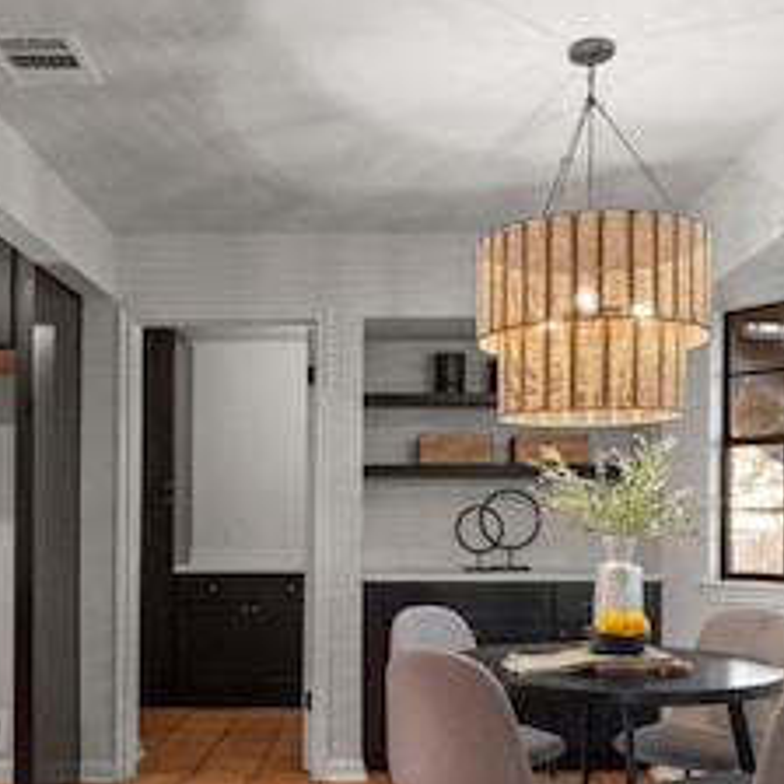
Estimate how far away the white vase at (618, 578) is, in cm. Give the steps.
Edge pixels: (621, 537), (621, 633)
Physical size ~ 28.4 cm
Size in the image = 633 - 537 = 96 px
Focal length ~ 1030 px
Distance from the camera = focal length * physical size / size in the image = 1030 * 28.4 / 96 = 304.7 cm
